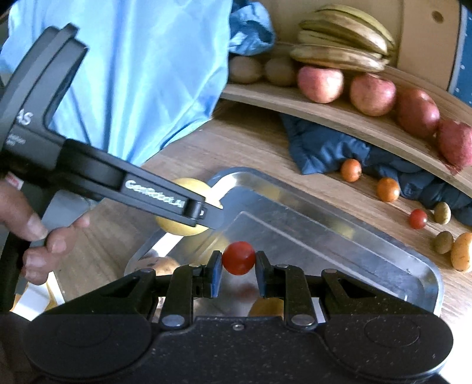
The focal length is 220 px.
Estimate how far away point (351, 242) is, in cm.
20.7
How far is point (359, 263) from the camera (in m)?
0.19
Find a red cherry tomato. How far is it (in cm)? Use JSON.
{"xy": [239, 258], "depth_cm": 13.5}
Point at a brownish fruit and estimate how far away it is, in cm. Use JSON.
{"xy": [160, 264], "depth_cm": 17.0}
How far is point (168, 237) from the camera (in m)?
0.22
